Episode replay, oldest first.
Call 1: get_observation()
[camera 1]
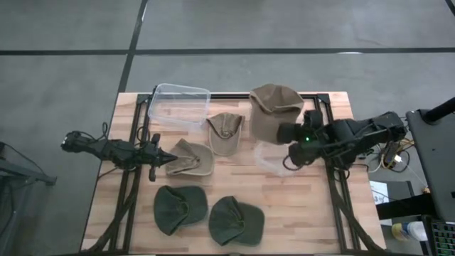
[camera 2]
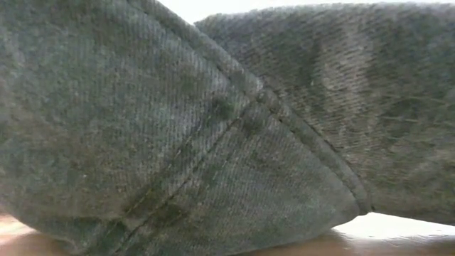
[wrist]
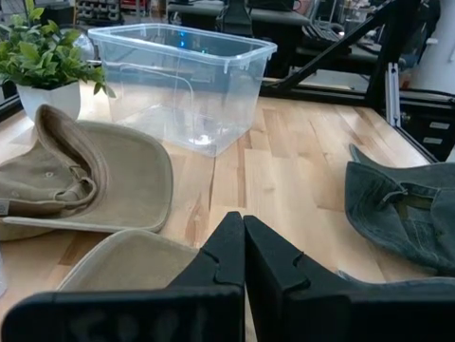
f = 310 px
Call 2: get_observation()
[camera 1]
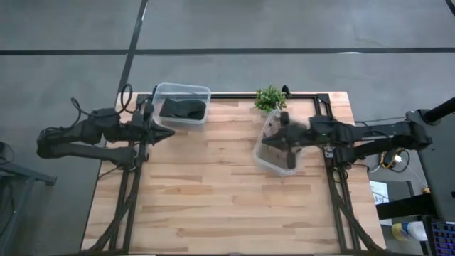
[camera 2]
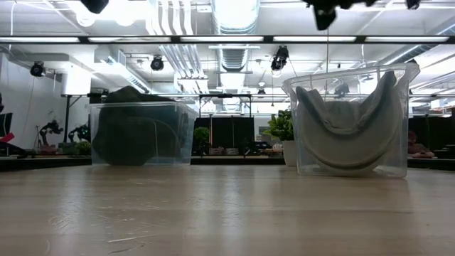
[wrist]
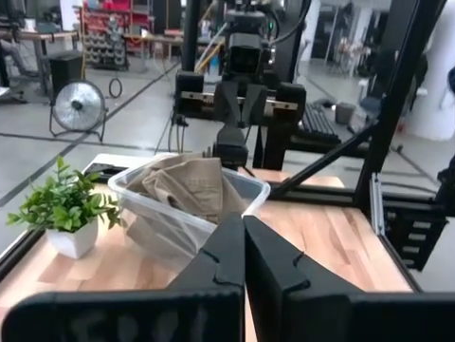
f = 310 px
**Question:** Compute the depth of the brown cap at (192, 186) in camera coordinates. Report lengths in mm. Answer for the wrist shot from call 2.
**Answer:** Seen from the camera, the brown cap at (192, 186) lies at a depth of 615 millimeters.

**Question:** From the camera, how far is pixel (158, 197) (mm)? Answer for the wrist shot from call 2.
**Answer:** Pixel (158, 197) lies at roughly 585 millimeters from the camera.

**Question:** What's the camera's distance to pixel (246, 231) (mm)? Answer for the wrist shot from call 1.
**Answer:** The camera's distance to pixel (246, 231) comes out to 91 millimeters.

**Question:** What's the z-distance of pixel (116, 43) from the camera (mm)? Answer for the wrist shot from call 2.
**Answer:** Pixel (116, 43) lies at roughly 4748 millimeters from the camera.

